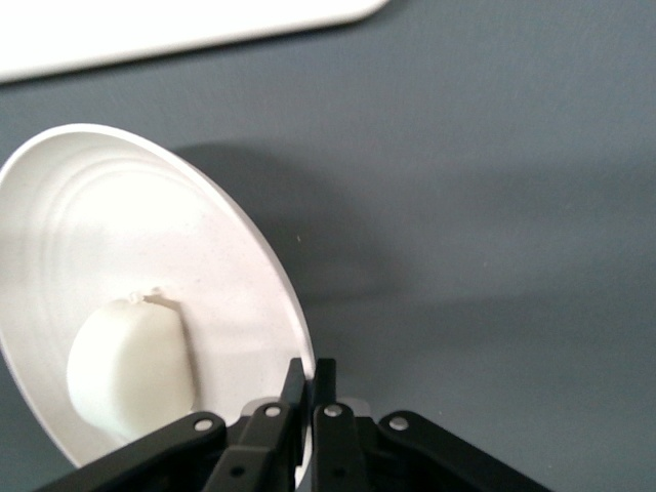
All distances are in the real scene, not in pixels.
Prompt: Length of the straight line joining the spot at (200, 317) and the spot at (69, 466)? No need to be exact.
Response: 217 mm

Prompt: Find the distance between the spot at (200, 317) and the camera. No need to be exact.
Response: 199 mm

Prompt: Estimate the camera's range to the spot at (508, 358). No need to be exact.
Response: 251 mm

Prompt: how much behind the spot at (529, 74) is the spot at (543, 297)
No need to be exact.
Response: 38 mm

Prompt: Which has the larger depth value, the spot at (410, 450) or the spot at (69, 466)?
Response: the spot at (69, 466)

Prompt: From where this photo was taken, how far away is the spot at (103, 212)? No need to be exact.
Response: 184 mm

